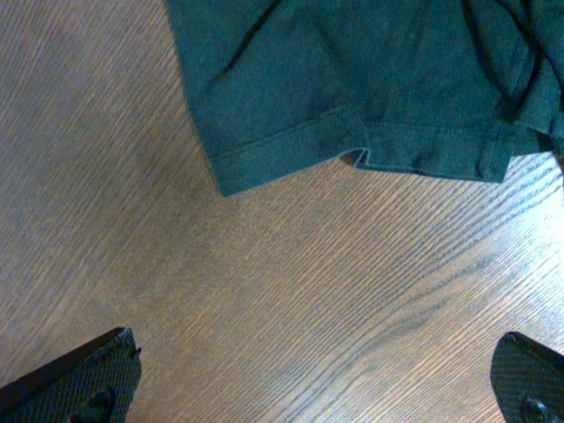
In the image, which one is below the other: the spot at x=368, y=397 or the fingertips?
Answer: the spot at x=368, y=397
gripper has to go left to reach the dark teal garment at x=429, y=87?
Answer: no
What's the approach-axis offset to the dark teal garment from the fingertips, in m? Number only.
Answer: 0.134
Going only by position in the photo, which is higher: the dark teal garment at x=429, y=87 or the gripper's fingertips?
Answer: the dark teal garment at x=429, y=87
